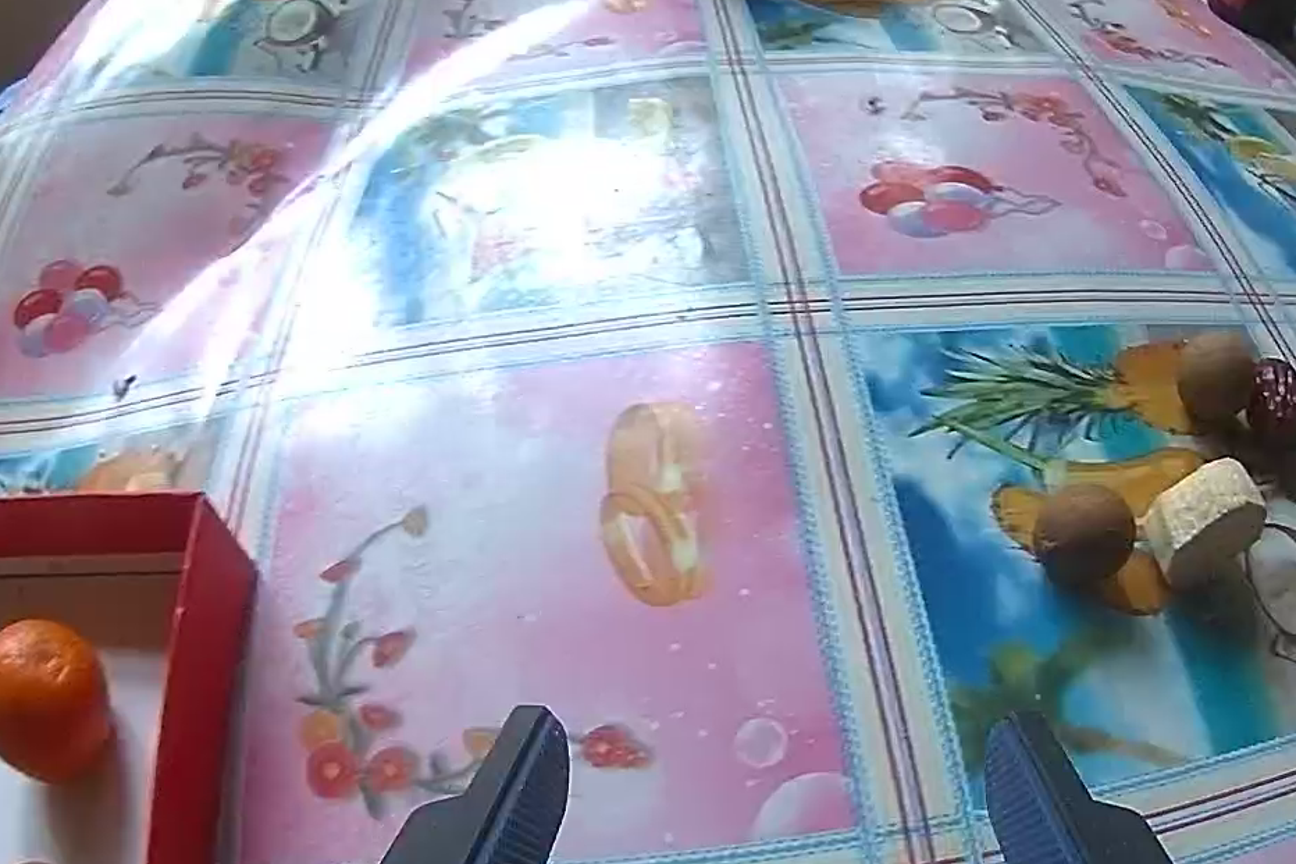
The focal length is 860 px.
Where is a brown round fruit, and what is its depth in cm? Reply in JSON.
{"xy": [1081, 534], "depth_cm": 17.0}
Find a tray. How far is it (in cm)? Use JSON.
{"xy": [146, 553], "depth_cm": 16.4}
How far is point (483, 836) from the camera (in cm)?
8.6
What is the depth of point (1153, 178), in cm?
27.1
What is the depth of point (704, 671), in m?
0.169
